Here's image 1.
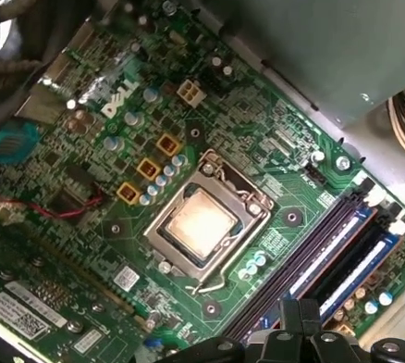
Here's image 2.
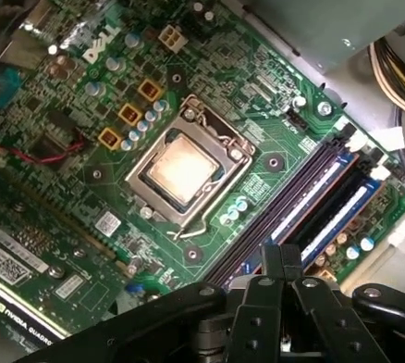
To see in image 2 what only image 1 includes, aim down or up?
up

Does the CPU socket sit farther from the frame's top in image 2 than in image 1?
no

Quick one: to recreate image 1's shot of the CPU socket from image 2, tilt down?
no

